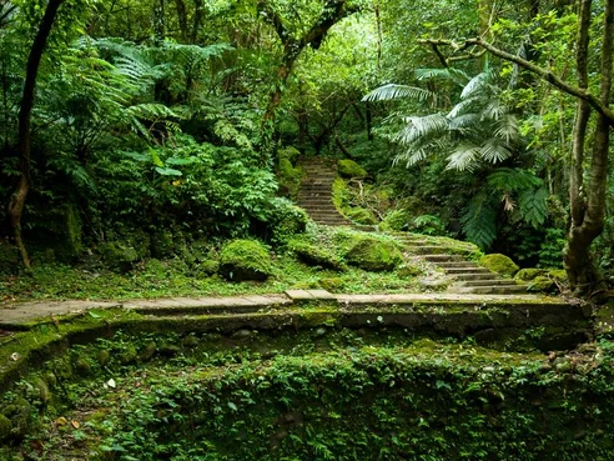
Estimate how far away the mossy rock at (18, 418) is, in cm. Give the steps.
Edge pixels: (18, 397), (18, 439)
Physical size ~ 25.8 cm
Size in pixels = 439 - 397 = 42 px
Focal length ~ 440 px
Depth = focal length * physical size / size in pixels = 440 * 25.8 / 42 = 270.3 cm
